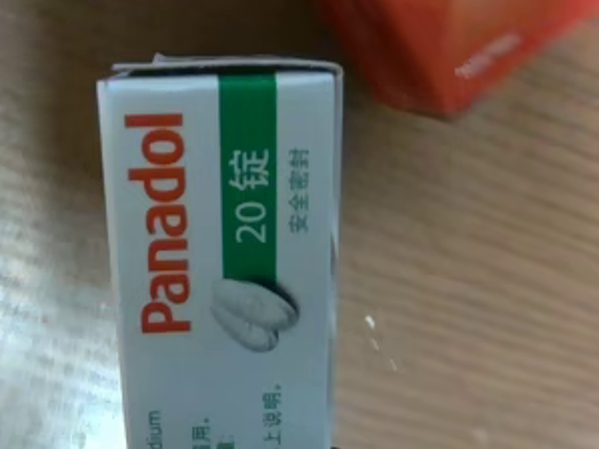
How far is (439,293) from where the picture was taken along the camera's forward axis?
0.143m

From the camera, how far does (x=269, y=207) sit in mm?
69

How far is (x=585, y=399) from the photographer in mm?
160

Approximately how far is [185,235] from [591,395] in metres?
0.129

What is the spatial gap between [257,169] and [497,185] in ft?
0.278

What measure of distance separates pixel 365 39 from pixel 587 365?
96 mm

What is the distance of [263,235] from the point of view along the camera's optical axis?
0.069m

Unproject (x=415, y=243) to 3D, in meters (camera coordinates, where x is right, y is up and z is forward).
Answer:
(0.023, -0.004, 0.139)

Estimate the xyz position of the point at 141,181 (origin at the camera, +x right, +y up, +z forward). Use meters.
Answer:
(-0.016, 0.004, 0.066)

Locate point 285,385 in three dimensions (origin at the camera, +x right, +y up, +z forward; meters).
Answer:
(-0.002, -0.019, 0.075)

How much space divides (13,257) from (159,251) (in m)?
0.065

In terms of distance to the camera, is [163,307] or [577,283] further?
[577,283]

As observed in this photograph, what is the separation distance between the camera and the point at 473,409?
0.153 metres

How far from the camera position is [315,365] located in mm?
75

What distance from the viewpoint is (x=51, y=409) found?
12.9cm

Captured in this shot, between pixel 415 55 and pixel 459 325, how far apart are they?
6.9 centimetres

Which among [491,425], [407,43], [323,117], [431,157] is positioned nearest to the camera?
[323,117]

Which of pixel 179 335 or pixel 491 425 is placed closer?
pixel 179 335

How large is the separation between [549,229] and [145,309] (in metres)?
0.103

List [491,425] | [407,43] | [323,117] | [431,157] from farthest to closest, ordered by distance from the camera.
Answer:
[491,425] → [431,157] → [407,43] → [323,117]

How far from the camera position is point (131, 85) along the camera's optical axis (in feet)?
0.209

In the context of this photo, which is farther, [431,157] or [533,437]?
[533,437]

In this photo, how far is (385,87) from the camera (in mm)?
119
